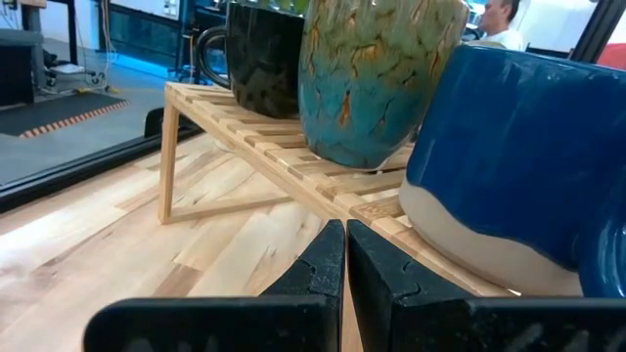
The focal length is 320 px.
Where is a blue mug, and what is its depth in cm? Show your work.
Pixel: (512, 122)
Edge pixels: (511, 289), (518, 52)
Span in the image = √((518 − 511)² + (289 − 52)²) = 237 px
Actual span ≈ 10.4 cm
Depth = focal length × actual span ÷ span in the image = 320 × 10.4 ÷ 237 = 14.0 cm
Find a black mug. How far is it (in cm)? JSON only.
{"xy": [261, 30], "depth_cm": 26.7}
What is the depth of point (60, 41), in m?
4.022
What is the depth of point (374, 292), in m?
0.072
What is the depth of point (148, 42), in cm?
491.3
